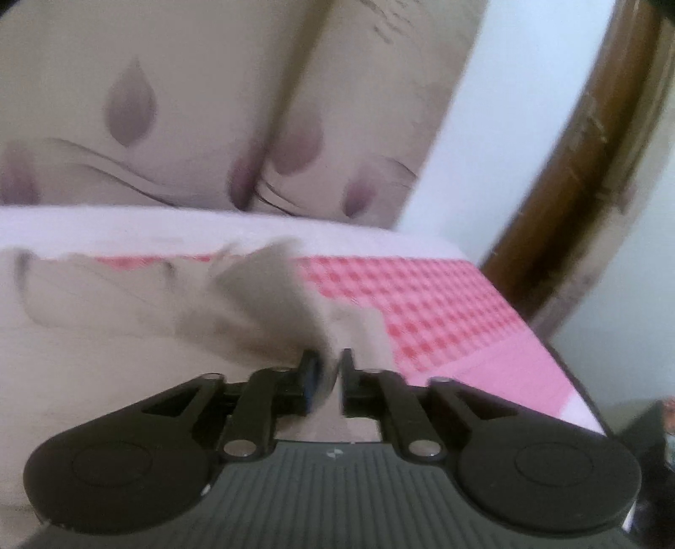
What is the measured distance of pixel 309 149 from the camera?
30.2 cm

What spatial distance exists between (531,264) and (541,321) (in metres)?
0.25

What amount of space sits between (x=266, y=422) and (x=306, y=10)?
32.4cm

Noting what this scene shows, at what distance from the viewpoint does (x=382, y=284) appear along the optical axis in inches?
13.49

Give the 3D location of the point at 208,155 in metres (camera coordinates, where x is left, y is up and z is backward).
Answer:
(0.129, 0.128, -0.288)

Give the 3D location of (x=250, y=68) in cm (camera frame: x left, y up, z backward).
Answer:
(7.9, 20.1, -24.2)

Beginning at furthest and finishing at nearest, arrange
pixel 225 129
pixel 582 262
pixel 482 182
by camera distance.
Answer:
pixel 582 262 → pixel 482 182 → pixel 225 129

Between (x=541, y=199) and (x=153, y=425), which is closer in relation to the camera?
(x=153, y=425)

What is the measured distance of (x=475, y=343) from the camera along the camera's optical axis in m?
0.32

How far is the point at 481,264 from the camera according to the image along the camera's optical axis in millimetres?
761

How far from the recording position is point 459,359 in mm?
291

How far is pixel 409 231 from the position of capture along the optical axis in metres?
0.53

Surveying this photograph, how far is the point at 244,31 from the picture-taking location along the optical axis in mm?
212

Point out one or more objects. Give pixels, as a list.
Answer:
- sock (262, 304)

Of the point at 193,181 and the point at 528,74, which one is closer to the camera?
the point at 193,181

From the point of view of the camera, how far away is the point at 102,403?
0.403 feet

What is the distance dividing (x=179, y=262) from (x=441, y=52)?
1.208 ft

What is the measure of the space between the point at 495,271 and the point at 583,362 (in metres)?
0.86
